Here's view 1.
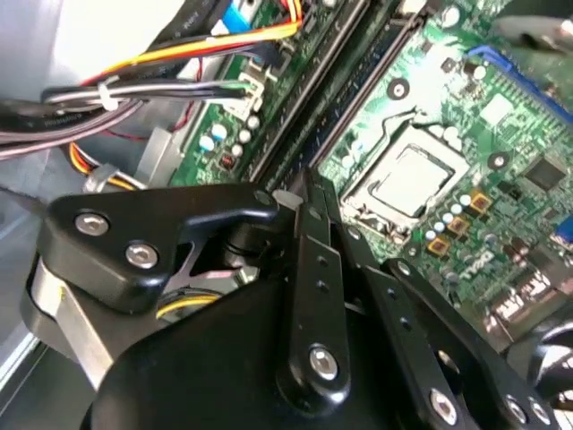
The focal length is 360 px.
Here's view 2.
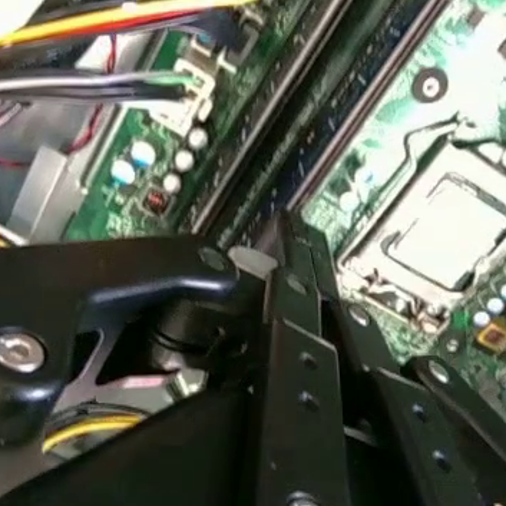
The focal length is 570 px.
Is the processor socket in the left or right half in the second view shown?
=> right
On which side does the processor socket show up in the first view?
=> right
